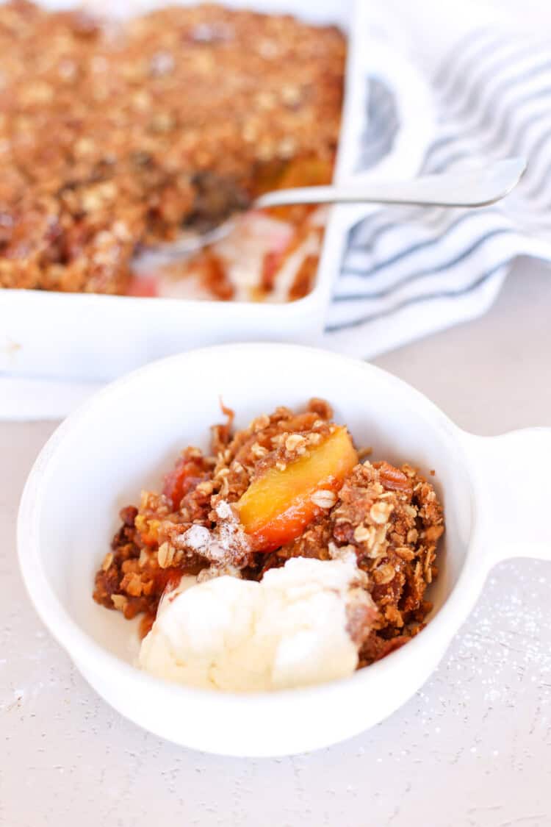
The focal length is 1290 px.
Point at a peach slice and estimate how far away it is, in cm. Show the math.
Pixel: (294, 493)
Opposite edges: (249, 534), (351, 442)
Apparent size = sqrt((351 - 249)**2 + (534 - 442)**2) = 137 px
True size ~ 4.1 cm
Depth = focal length * true size / apparent size = 1290 * 4.1 / 137 = 38.6 cm
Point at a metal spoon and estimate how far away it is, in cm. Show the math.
Pixel: (369, 190)
Opposite edges: (134, 259), (524, 170)
Apparent size = sqrt((524 - 134)**2 + (259 - 170)**2) = 400 px
True size ~ 14.9 cm
Depth = focal length * true size / apparent size = 1290 * 14.9 / 400 = 48.1 cm
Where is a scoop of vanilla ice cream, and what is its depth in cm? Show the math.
Pixel: (258, 628)
Opposite edges: (139, 653), (374, 608)
Apparent size = sqrt((374 - 139)**2 + (653 - 608)**2) = 239 px
True size ~ 6.6 cm
Depth = focal length * true size / apparent size = 1290 * 6.6 / 239 = 35.6 cm
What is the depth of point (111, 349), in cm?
46.4
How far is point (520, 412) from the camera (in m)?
0.49
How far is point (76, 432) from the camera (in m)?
0.40
